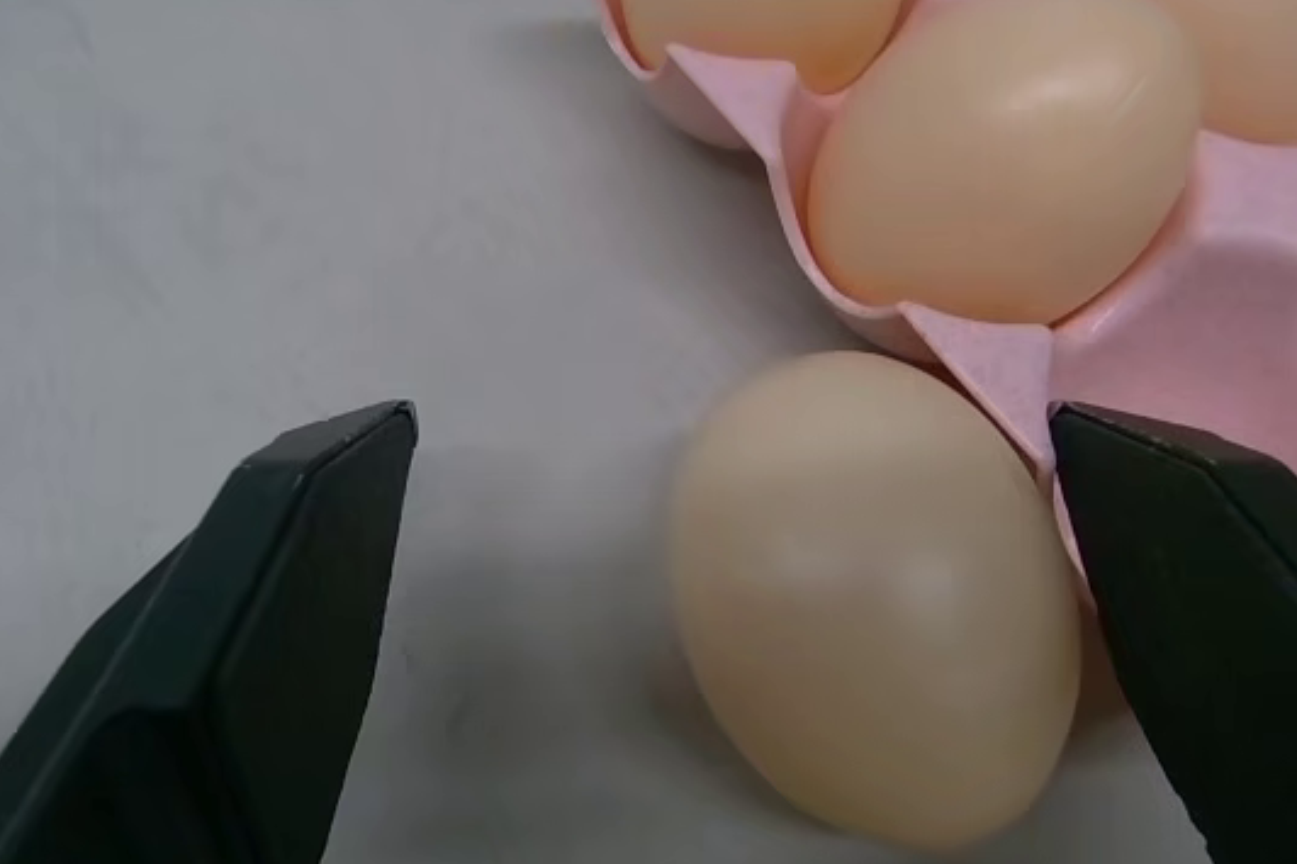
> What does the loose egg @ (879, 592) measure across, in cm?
3.7 centimetres
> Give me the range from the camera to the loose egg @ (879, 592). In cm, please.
8.1 centimetres
